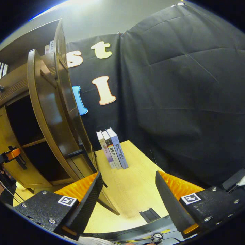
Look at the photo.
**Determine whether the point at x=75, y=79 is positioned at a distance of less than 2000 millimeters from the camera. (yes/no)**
yes

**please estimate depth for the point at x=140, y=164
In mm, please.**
567 millimeters

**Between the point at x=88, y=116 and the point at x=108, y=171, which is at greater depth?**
the point at x=88, y=116

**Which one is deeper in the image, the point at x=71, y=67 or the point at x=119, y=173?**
the point at x=71, y=67

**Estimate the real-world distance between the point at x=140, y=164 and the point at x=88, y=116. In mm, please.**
708 millimeters

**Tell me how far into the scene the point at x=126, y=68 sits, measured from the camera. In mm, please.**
961 millimeters

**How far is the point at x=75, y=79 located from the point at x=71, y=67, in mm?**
171 millimeters

